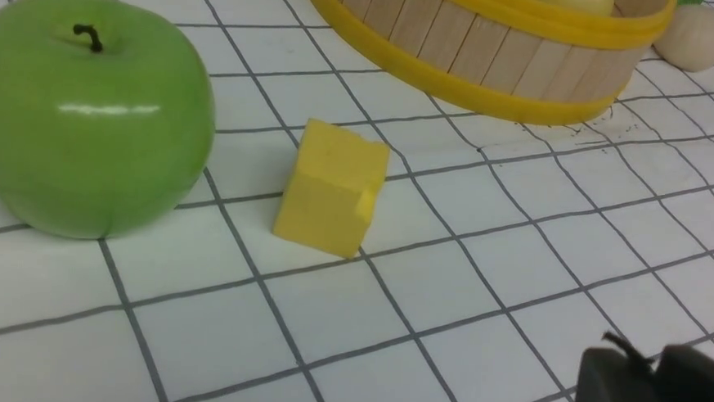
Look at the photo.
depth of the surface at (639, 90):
47.7 cm
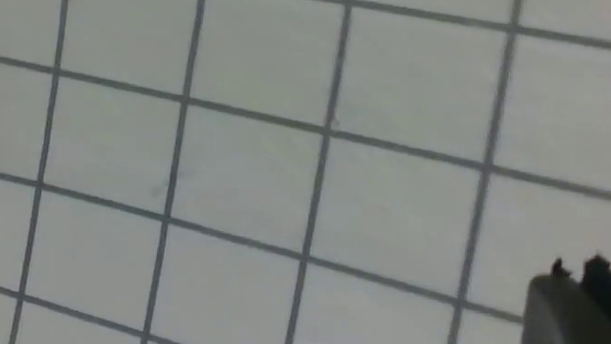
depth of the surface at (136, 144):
29.0 cm
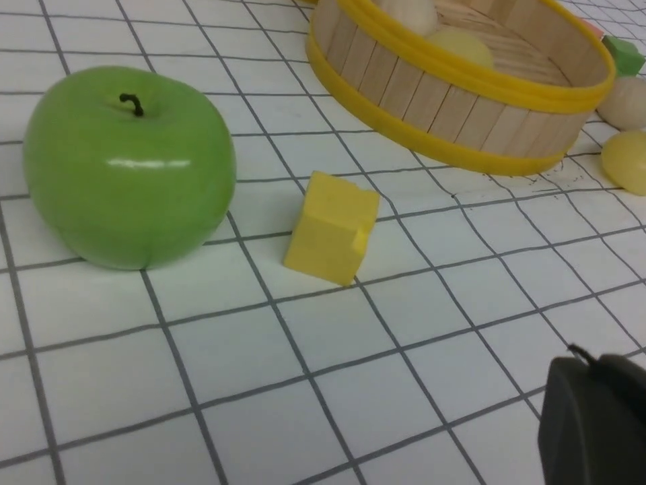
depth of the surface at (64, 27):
36.4 cm
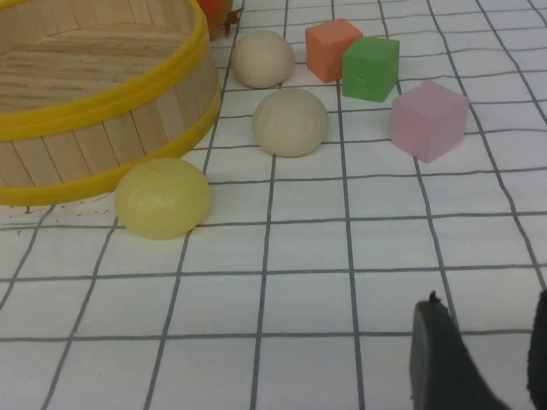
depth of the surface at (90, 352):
25.9 cm
